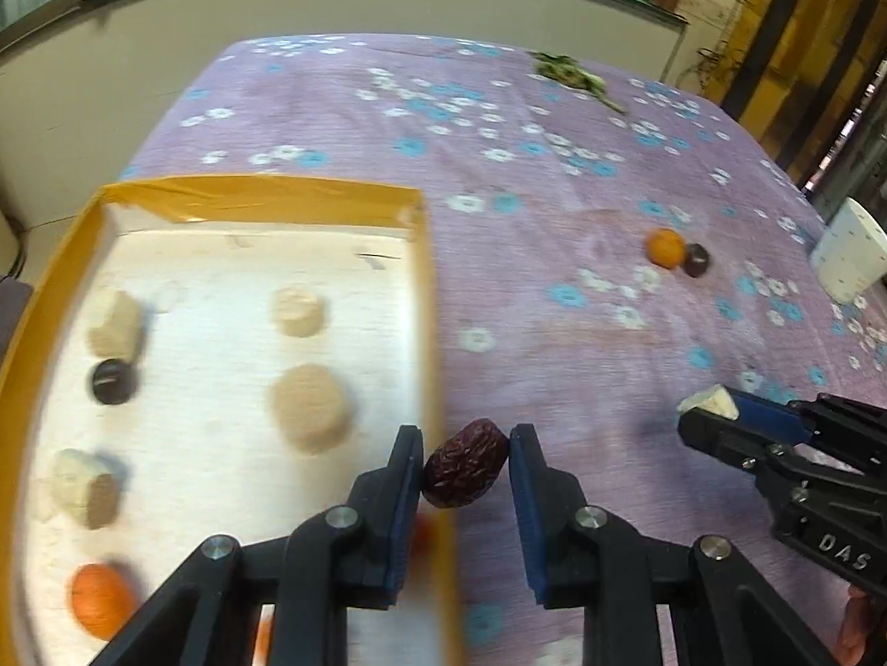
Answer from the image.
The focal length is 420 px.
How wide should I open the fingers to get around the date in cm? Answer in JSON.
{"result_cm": 1.9}
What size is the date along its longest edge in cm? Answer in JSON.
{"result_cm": 3.0}
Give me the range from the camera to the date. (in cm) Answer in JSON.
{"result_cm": 11.3}
